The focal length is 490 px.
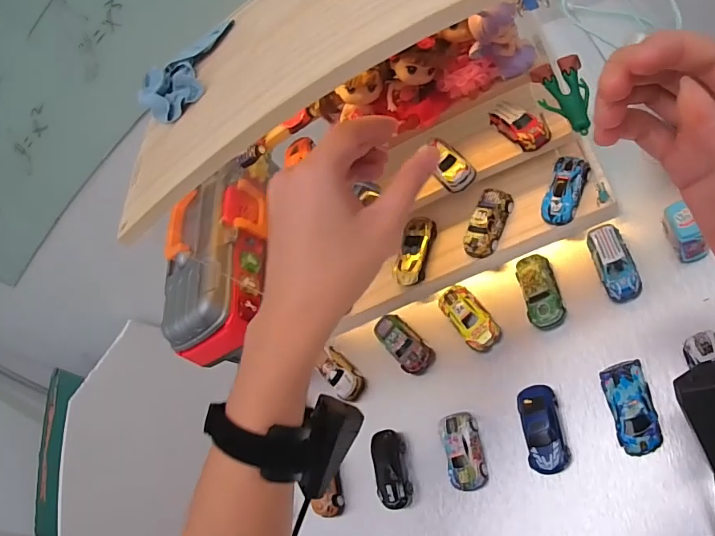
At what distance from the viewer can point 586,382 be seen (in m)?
0.342

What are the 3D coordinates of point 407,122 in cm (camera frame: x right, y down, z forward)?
(4.1, -13.2, 43.4)

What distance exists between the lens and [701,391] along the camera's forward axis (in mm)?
211

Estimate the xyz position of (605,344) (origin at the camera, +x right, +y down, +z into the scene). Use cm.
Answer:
(19.1, 5.9, 34.4)

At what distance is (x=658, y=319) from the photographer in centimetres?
32.7

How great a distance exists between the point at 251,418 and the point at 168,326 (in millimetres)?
244

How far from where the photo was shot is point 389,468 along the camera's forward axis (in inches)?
15.67

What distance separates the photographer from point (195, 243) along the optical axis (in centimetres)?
51.7

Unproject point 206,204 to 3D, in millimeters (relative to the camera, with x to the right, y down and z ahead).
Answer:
(-176, -72, 543)

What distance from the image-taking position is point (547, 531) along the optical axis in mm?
312

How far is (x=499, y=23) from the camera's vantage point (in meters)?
0.342

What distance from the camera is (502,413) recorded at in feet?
1.223

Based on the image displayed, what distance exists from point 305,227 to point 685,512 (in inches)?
12.63

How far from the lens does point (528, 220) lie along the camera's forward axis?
1.360 feet
